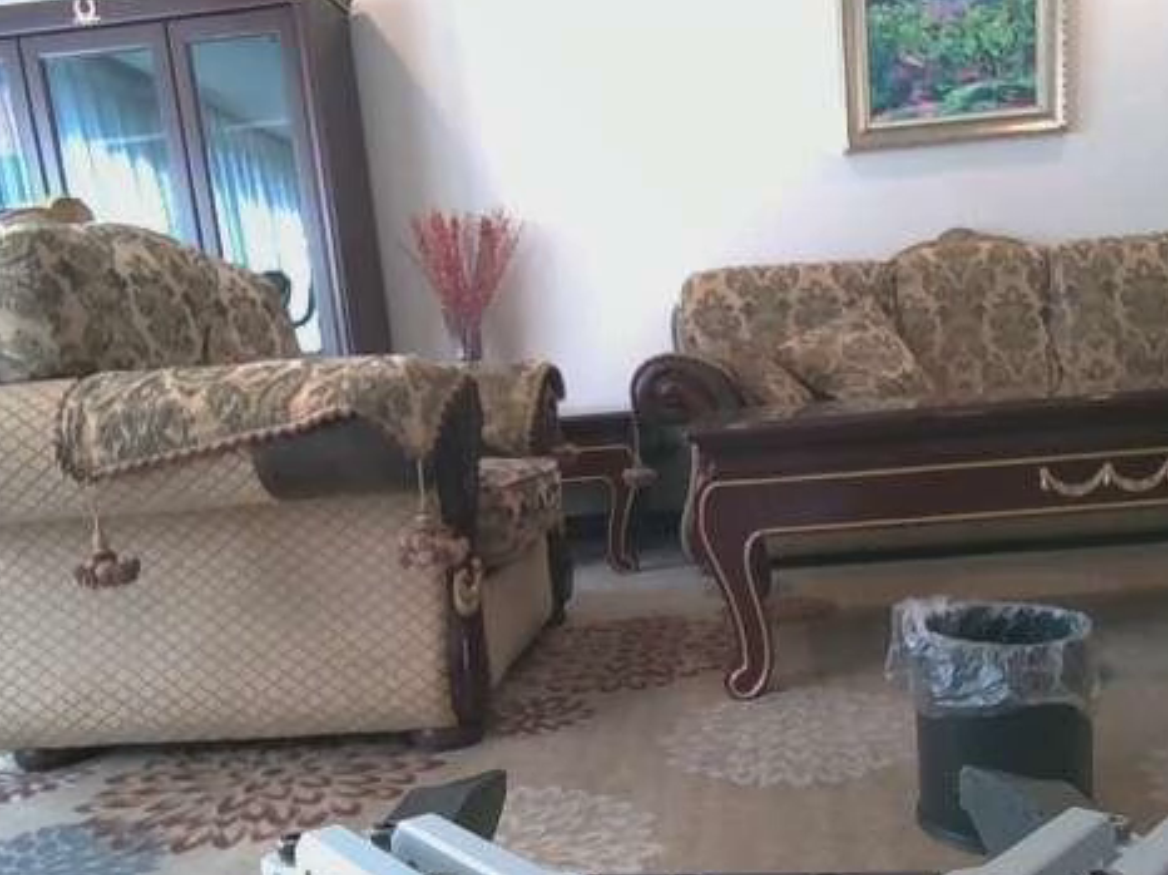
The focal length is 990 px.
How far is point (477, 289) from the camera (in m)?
3.662
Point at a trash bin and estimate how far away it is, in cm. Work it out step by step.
Location: (1001, 680)
Opposite edges: (918, 721), (1090, 729)
Span in pixels = √((1090 − 918)² + (729 − 721)²) = 172 px
Physical span ≈ 20.1 cm
Depth = focal length × physical span / span in pixels = 990 × 20.1 / 172 = 115.7 cm
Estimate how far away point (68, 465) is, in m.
1.463
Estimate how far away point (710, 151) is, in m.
3.642
